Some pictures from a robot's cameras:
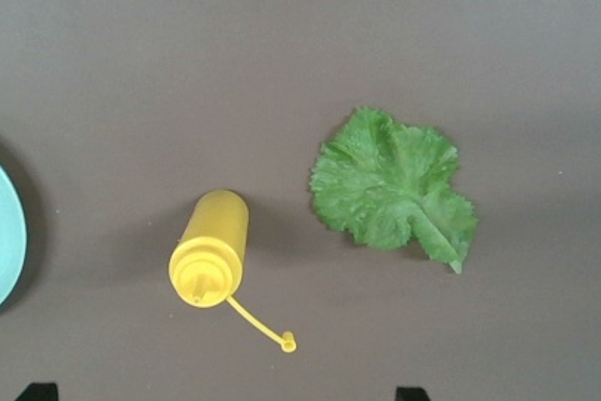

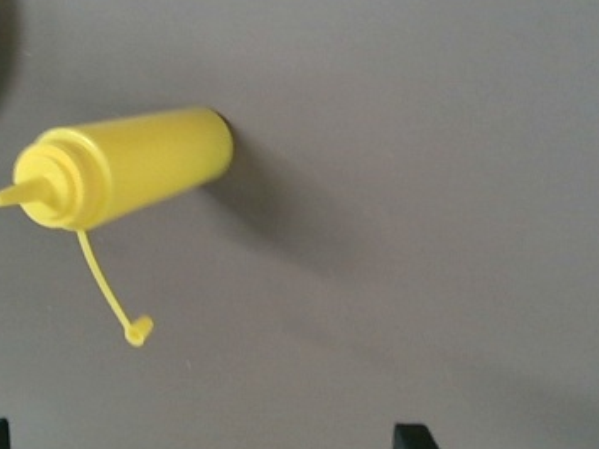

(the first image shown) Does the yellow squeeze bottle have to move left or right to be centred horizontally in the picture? Right.
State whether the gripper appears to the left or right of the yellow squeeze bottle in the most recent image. Right.
